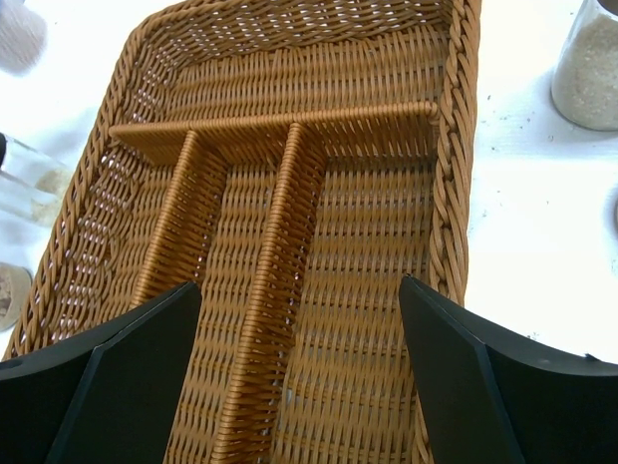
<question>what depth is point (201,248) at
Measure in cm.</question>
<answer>That's 29.5 cm.</answer>
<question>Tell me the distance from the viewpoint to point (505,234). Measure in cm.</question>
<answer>The depth is 23.3 cm.</answer>
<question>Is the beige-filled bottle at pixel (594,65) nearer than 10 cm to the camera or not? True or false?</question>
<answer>False</answer>
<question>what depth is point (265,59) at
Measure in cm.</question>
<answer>Looks like 34.7 cm.</answer>
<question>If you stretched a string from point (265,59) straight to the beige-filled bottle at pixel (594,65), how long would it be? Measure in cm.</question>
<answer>About 24.5 cm apart.</answer>
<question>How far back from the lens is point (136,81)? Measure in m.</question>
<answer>Point (136,81) sits about 0.346 m away.</answer>
